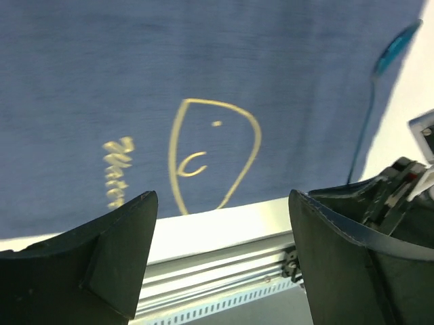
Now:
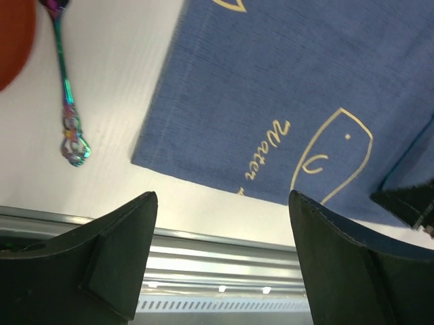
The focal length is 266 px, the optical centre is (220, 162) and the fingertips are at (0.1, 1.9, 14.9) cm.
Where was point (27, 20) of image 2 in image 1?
out of view
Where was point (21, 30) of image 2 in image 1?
out of view
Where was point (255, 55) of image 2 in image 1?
[30, 86]
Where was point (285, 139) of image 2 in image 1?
[135, 154]
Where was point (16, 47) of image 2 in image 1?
out of view
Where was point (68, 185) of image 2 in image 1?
out of view
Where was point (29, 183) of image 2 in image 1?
out of view
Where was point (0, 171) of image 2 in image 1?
out of view
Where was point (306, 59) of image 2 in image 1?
[99, 66]
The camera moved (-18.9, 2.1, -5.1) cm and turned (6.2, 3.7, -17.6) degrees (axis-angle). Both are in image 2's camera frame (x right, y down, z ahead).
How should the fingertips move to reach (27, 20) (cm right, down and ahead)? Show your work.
Same point in image 1: out of view, so can't triangulate
Estimated depth ≈ 20.0 cm
Right of the camera ≈ -14.7 cm
Down from the camera ≈ -10.9 cm
From the fingertips = (right, down, depth) − fingertips = (-14.7, -10.9, 20.0) − (0.1, 1.9, 14.9) = (-14.8, -12.8, 5.1) cm
Would closing now pinch that exact spot? no
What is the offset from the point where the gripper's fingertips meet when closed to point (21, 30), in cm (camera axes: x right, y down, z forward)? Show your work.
Same point in image 1: out of view, so can't triangulate
Estimated depth ≈ 20.2 cm
Right of the camera ≈ -15.3 cm
Down from the camera ≈ -10.2 cm
From the fingertips = (right, down, depth) − fingertips = (-15.3, -10.2, 20.2) − (0.1, 1.9, 14.9) = (-15.4, -12.1, 5.3) cm
Would closing now pinch that exact spot? no
